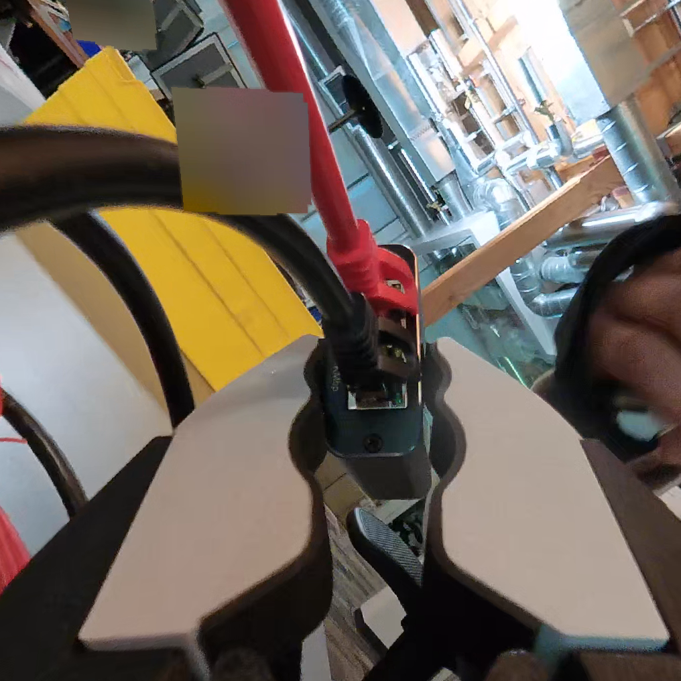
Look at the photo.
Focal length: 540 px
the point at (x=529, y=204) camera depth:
434.0 centimetres
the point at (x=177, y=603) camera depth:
6.6 centimetres
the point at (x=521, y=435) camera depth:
9.0 centimetres
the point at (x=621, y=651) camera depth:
5.7 centimetres
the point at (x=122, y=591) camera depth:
6.9 centimetres
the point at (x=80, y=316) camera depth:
30.3 centimetres
